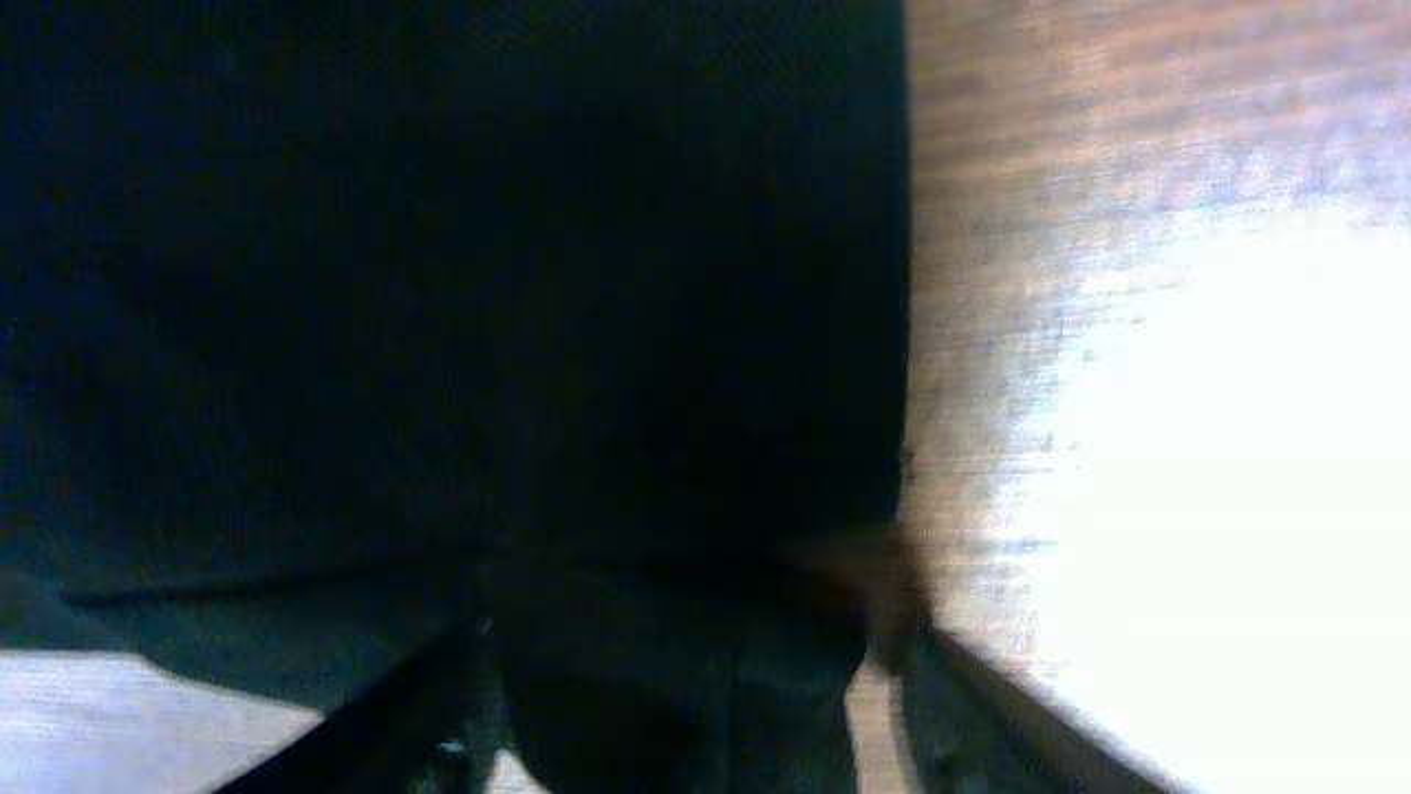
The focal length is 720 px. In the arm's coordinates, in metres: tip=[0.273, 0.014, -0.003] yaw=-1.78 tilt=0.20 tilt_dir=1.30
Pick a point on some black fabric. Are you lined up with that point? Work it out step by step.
Black fabric: at (453, 256)
Where the gripper would land: (698, 653)
Error right in the picture ≈ -0.030 m
Error up in the picture ≈ 0.051 m
Picture right, in the arm's axes = (cos(yaw), sin(yaw)) = (cos(-1.78), sin(-1.78)) = (-0.208, -0.978)
Picture up, in the arm's axes = (-sin(yaw), cos(yaw)) = (0.978, -0.208)
Move = error right · picture right + error up · picture up = -0.030 · (-0.208, -0.978) + 0.051 · (0.978, -0.208) = (0.056, 0.019) m
New position = tip + move = (0.273, 0.014) + (0.056, 0.019) = (0.329, 0.033) m
Length of the move = √(0.056² + 0.019²) = 0.059 m
Lined up (within 0.02 m)? 0.059 ≥ 0.02, so no
